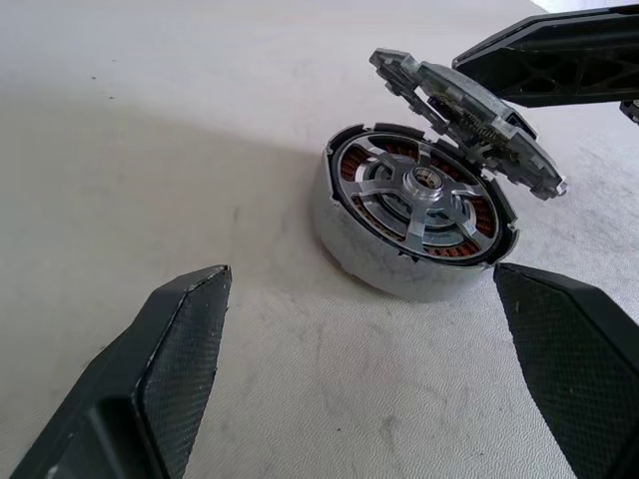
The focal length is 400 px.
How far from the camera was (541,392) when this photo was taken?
3.22 inches

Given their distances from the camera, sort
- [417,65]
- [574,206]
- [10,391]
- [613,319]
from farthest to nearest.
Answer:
1. [574,206]
2. [417,65]
3. [10,391]
4. [613,319]

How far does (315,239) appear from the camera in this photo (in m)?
0.183

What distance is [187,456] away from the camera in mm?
73

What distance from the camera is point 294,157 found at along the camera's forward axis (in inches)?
8.62

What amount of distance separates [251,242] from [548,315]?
0.396 ft

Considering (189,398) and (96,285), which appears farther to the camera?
(96,285)

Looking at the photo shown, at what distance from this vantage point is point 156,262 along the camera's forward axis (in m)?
0.154

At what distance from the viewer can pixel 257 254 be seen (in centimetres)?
16.8

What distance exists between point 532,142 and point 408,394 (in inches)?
4.11

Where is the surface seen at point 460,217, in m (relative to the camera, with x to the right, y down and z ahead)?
(0.062, -0.010, 0.174)

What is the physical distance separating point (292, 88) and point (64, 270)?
18.1cm

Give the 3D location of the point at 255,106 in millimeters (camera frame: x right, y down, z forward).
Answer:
(-40, -82, 239)

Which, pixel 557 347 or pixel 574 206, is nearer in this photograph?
pixel 557 347

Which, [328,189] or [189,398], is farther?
[328,189]

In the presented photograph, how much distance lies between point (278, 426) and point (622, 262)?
22.1 cm

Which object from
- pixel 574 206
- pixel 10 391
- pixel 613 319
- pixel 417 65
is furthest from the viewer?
pixel 574 206

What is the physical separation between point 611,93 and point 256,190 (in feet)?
0.480

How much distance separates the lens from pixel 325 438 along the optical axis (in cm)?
12.7

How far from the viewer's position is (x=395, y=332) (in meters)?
0.160

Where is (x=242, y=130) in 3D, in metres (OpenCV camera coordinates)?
(-0.044, -0.062, 0.221)

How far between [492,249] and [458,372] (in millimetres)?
53

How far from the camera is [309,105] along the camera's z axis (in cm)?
25.4
